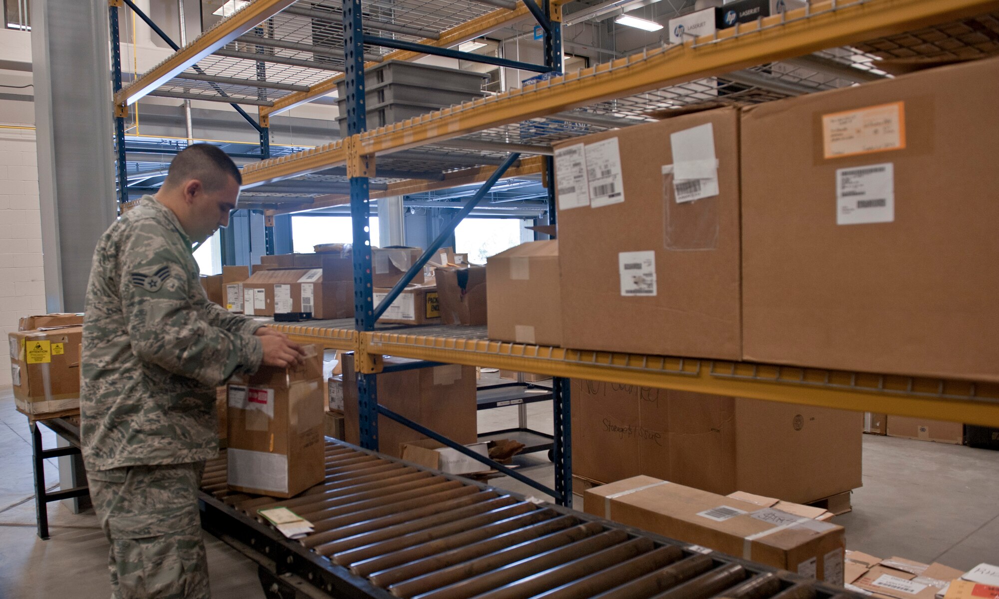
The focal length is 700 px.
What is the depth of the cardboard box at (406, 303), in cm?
347.5
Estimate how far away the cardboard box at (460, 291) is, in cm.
328.3
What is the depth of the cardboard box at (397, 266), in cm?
392.6
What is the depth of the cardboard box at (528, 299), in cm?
222.1
